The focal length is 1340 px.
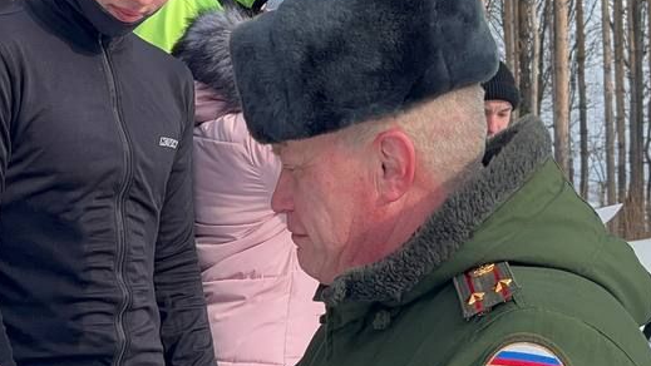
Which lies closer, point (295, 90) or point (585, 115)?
point (295, 90)

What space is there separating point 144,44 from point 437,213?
129 cm

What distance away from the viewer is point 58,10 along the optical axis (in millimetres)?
2575

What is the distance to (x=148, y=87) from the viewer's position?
2.69 meters

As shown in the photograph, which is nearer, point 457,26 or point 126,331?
point 457,26

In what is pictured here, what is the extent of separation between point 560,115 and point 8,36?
15.8m

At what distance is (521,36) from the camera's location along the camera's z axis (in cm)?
2522

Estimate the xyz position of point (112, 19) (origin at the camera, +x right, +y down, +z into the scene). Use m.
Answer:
(-0.41, -0.32, 2.57)

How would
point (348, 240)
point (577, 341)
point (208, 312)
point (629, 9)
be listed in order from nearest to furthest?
point (577, 341)
point (348, 240)
point (208, 312)
point (629, 9)

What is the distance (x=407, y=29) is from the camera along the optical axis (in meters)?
1.64

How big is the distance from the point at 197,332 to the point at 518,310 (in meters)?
1.34

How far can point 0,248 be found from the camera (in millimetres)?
2451

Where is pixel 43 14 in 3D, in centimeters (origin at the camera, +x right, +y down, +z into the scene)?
(-55, -33, 257)

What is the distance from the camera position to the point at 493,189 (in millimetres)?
1628

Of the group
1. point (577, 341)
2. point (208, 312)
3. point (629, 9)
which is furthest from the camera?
point (629, 9)

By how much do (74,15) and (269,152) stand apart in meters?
0.63

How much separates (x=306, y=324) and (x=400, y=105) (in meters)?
1.53

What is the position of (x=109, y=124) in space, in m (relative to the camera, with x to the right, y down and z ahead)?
(-0.41, -0.11, 2.54)

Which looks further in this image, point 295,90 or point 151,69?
point 151,69

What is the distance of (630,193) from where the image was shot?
828 inches

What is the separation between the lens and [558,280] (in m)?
1.58

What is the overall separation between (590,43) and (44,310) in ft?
108

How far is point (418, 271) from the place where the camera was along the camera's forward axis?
5.36 ft
